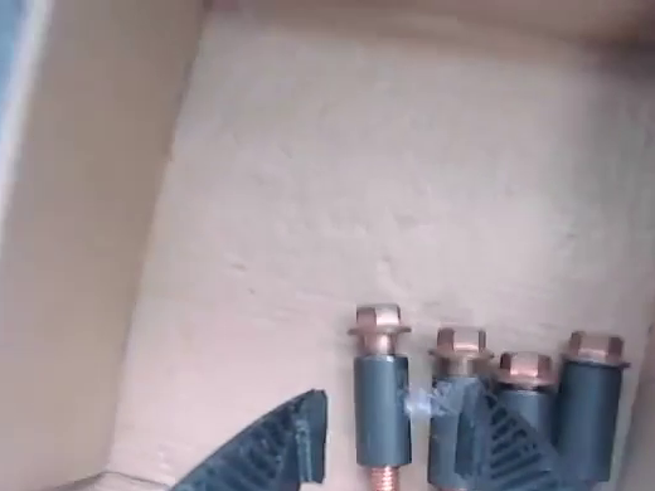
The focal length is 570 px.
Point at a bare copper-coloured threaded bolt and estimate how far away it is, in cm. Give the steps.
Position in the image: (527, 370)
Endpoints: (495, 370), (553, 370)
Size in pixels = 553 - 495 = 58 px
Actual size ≈ 1.8 cm
Distance = focal length × actual size / size in pixels = 570 × 1.8 / 58 = 17.7 cm
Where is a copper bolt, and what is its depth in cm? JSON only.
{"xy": [602, 349], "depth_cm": 17.9}
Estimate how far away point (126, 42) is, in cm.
18.3
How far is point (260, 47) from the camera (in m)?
0.227
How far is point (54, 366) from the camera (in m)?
0.175
